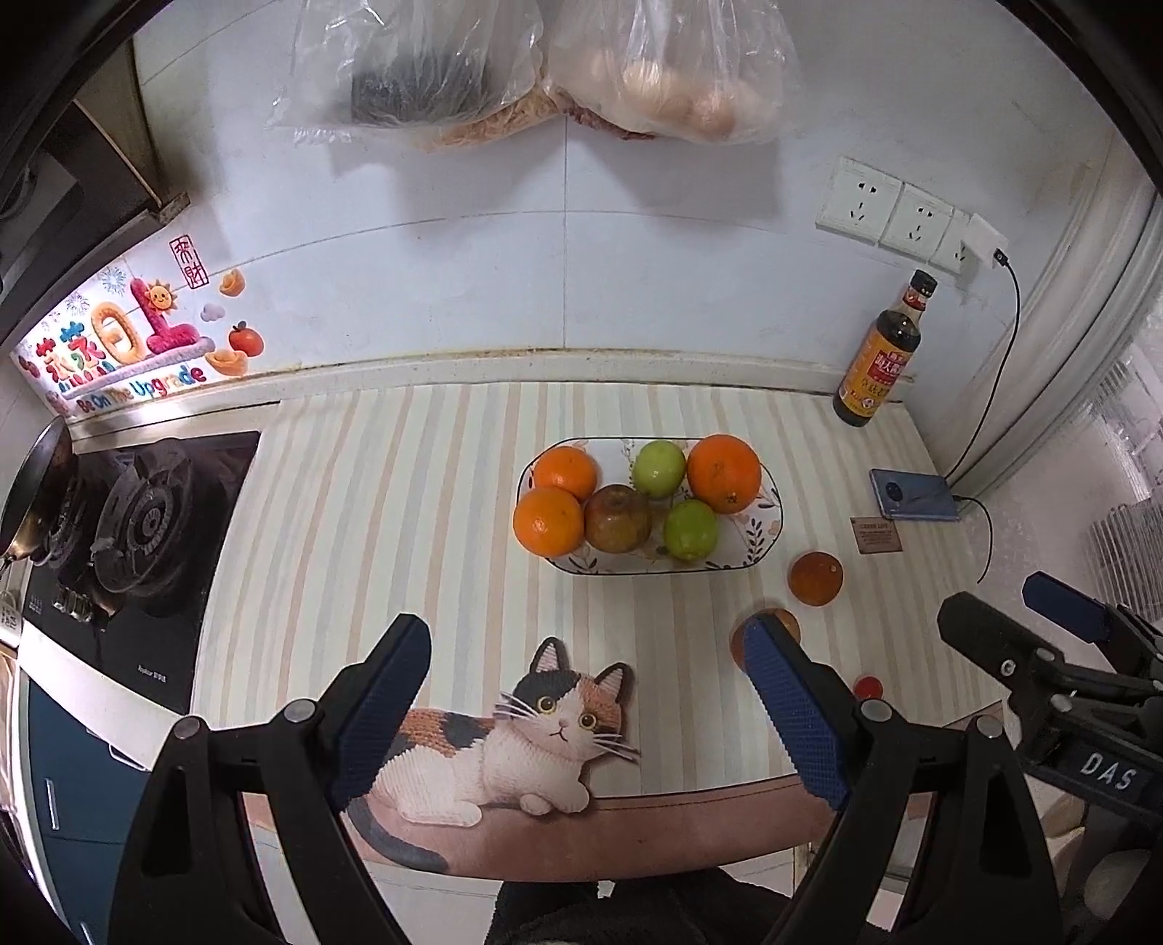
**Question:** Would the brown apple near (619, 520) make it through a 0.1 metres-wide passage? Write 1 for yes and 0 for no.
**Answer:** 1

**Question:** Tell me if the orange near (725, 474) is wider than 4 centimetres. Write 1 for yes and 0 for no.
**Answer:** 1

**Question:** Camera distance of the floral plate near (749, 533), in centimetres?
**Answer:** 44.6 centimetres.

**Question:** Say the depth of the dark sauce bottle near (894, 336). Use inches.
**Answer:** 16.5 inches.

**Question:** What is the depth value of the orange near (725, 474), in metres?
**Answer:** 0.406 metres.

